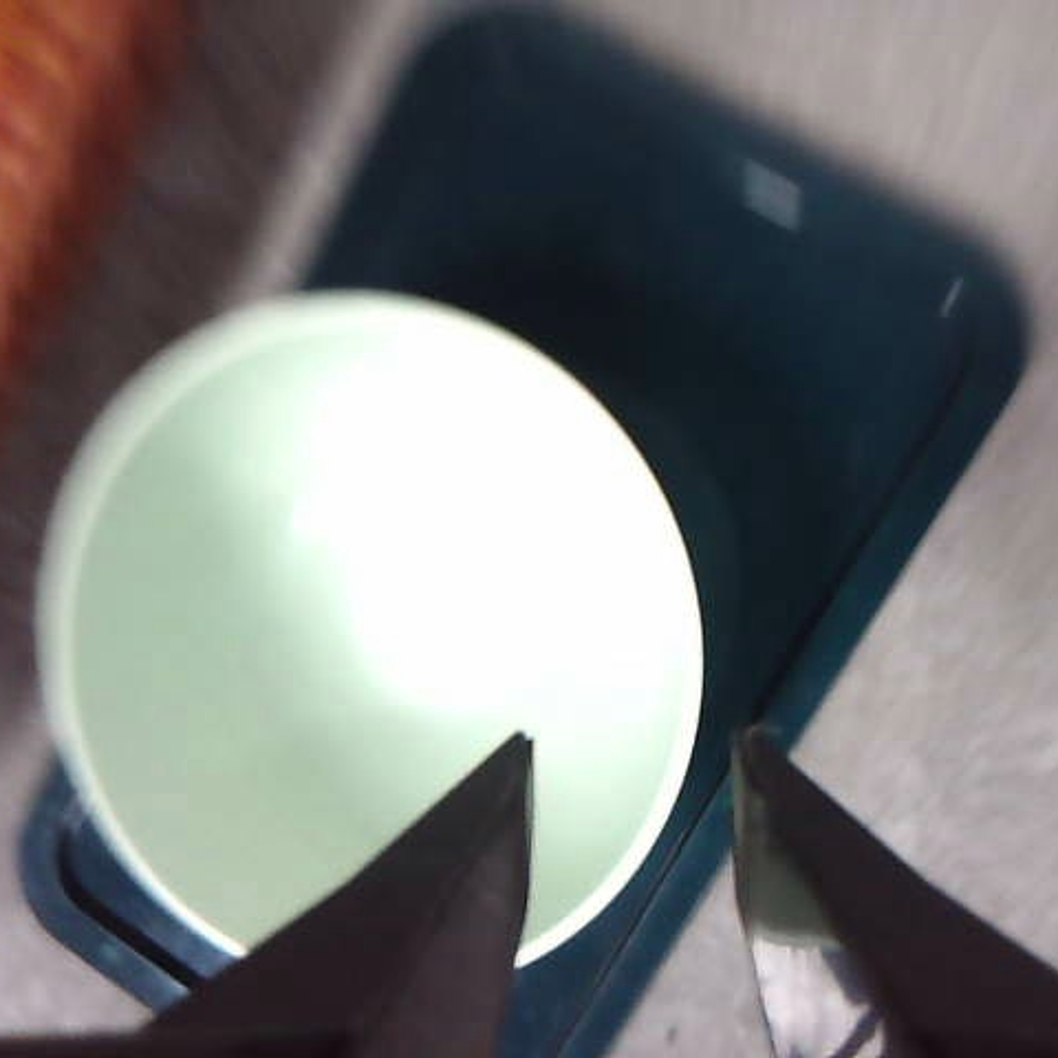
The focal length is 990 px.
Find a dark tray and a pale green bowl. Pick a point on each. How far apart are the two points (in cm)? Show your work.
Dark tray: at (803, 347), depth ≈ 23.5 cm
Pale green bowl: at (358, 545), depth ≈ 23.7 cm
Difference across the image ≈ 11.5 cm
Depth difference = 23.7 − 23.5 = 0.2 cm
Distance = √(difference across the image² + depth difference²) = √(11.5² + 0.2²) = 11.5 cm
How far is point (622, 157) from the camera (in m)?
0.239
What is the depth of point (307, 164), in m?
0.254
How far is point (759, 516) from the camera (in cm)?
23.8
